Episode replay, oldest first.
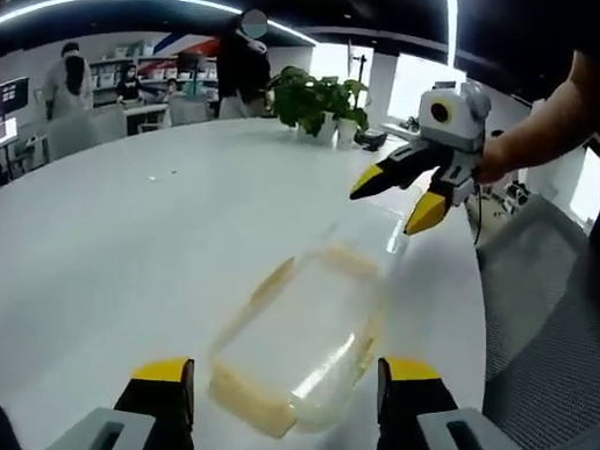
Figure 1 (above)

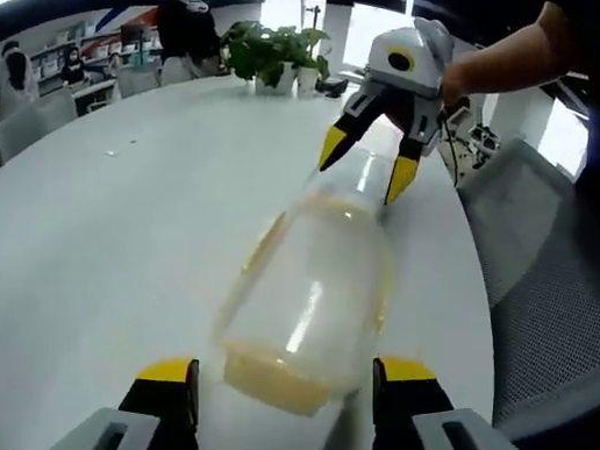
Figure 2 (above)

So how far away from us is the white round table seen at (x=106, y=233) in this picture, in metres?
0.193m
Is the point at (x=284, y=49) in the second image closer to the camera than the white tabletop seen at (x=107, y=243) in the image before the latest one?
nope
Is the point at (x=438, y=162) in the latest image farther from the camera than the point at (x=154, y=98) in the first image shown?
nope
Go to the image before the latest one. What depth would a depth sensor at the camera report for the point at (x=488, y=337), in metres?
0.212m
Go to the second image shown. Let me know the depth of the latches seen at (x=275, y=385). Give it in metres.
0.123m
